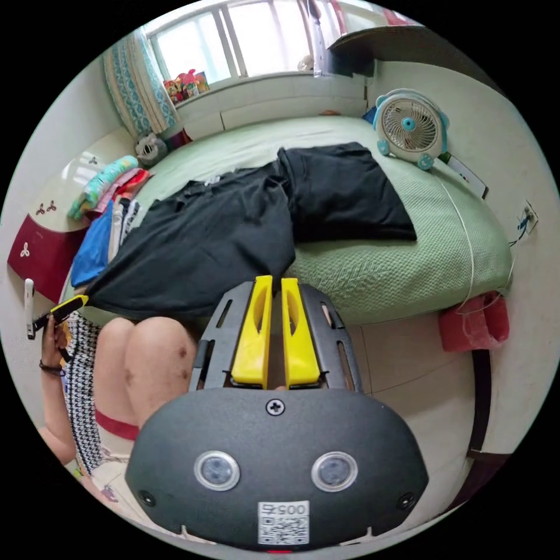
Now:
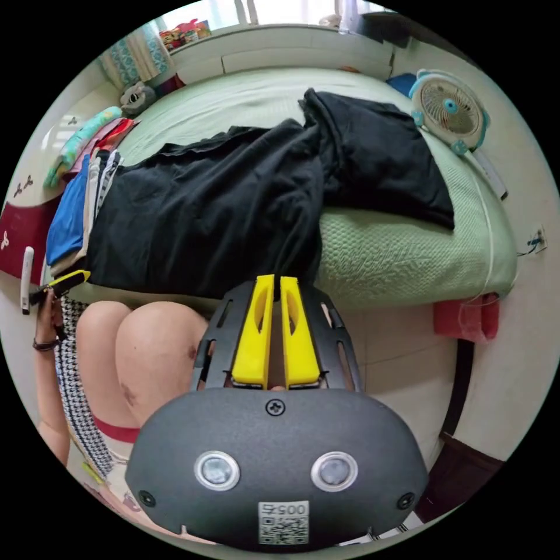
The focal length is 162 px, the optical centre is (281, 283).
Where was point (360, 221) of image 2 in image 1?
[312, 251]
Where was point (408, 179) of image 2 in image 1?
[356, 207]
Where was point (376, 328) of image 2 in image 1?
[378, 355]
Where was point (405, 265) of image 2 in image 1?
[361, 280]
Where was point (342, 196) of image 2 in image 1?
[297, 234]
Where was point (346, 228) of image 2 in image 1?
[301, 258]
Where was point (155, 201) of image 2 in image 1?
[168, 247]
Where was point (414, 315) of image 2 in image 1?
[418, 337]
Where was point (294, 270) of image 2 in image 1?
hidden
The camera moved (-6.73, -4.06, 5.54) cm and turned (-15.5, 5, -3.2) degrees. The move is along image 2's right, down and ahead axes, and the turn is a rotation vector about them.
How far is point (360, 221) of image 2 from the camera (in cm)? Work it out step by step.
In image 1: (312, 251)
Lens distortion: too large to triangulate
Estimated depth ≈ 19.5 cm
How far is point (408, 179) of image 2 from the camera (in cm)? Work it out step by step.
In image 1: (356, 207)
Lens distortion: too large to triangulate
Estimated depth ≈ 17.0 cm
